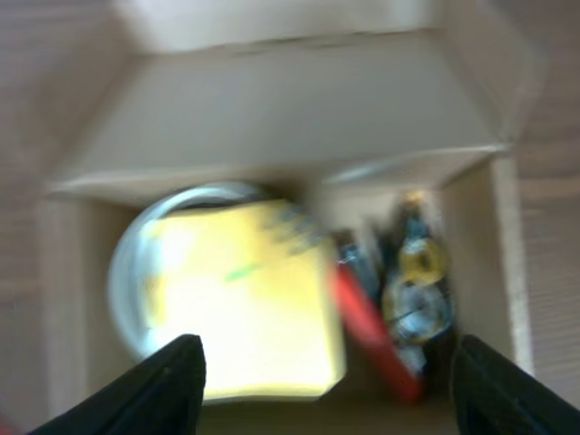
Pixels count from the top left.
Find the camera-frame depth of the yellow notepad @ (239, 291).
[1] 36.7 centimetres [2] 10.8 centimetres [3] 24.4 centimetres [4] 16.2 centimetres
4
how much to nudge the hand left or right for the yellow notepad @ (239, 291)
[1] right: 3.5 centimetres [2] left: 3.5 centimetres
2
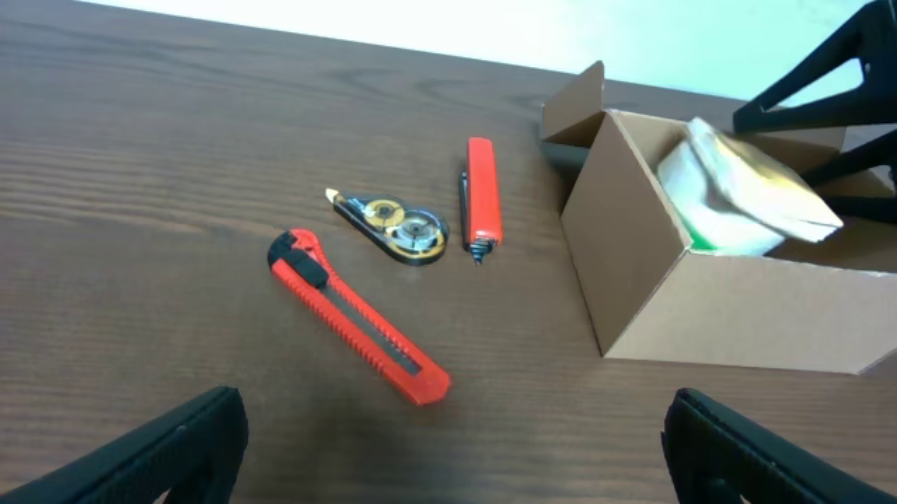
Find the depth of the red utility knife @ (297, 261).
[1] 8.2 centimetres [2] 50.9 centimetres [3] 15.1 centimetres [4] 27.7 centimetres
4
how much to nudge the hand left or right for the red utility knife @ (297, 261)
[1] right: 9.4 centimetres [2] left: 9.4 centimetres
2
